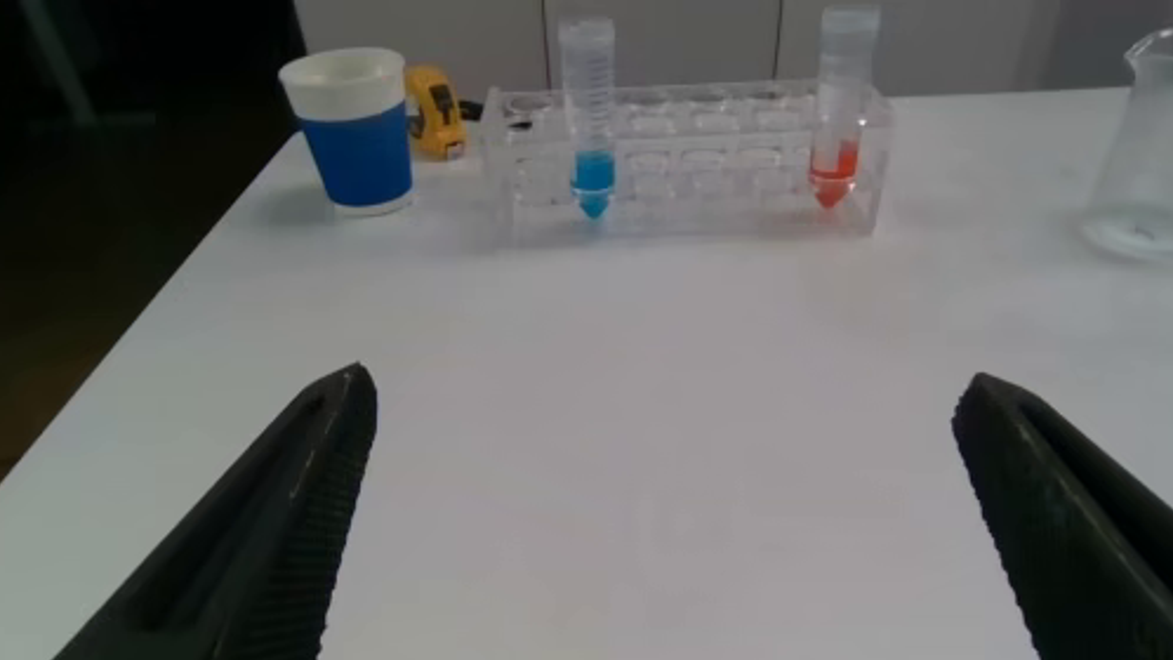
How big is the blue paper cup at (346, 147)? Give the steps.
True span: about 10.6 cm
Edges: (340, 51), (351, 213)
Span in the image = sqrt((351 - 340)^2 + (213 - 51)^2) = 162 px
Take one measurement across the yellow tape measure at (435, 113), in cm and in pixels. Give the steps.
True span: about 6.4 cm
Edges: (433, 68), (438, 157)
Span in the image = sqrt((438 - 433)^2 + (157 - 68)^2) = 89 px
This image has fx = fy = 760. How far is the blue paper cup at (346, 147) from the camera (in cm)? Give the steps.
Depth = focal length * true span / span in the image = 760 * 10.6 / 162 = 49.7 cm
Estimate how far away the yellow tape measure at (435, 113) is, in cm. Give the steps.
Depth = focal length * true span / span in the image = 760 * 6.4 / 89 = 54.7 cm
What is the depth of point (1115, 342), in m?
0.37
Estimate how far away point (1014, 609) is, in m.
0.26
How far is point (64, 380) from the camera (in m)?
1.67
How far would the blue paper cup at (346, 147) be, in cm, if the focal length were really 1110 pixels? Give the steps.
Depth = focal length * true span / span in the image = 1110 * 10.6 / 162 = 72.6 cm
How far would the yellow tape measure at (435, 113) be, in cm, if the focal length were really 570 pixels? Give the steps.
Depth = focal length * true span / span in the image = 570 * 6.4 / 89 = 41.0 cm
